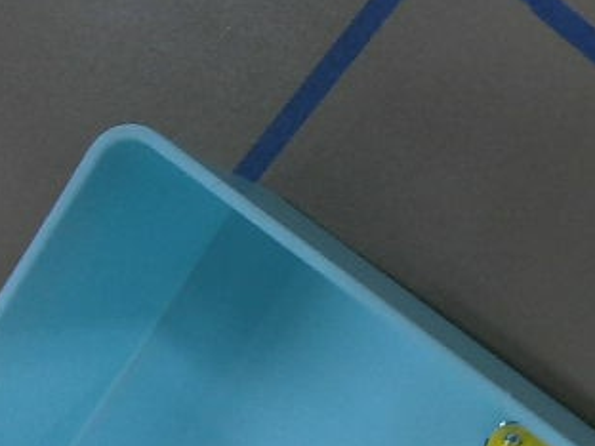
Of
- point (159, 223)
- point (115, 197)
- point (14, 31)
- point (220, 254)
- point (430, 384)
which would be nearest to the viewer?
point (115, 197)

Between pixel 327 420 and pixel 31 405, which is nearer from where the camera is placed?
pixel 31 405

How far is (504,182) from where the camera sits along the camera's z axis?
0.33 meters

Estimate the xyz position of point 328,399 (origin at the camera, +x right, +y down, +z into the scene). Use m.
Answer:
(0.012, 0.069, 0.343)

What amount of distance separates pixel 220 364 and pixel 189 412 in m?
0.02

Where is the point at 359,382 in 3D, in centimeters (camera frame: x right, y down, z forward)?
(2.4, 6.2, 34.0)

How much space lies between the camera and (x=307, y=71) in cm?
35.1

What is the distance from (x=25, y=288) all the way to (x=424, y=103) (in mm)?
158

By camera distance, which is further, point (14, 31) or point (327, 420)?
point (14, 31)

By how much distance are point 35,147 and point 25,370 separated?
115 mm

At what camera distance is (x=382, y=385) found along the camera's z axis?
0.34 meters

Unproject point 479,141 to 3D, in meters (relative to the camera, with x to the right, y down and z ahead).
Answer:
(0.069, -0.031, 0.331)

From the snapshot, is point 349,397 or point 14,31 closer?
point 349,397

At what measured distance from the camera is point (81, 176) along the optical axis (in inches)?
10.23

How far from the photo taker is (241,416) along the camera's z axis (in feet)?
1.16

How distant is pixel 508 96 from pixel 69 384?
0.642ft

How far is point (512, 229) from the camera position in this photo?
32.7cm

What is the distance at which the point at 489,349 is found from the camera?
0.33 meters

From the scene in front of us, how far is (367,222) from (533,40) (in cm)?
9.3

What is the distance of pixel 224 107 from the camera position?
1.181 feet

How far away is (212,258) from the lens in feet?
1.18

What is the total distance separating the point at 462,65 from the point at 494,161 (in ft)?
0.13

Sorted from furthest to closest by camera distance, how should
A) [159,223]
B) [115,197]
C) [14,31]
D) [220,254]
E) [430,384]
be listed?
[14,31]
[220,254]
[430,384]
[159,223]
[115,197]
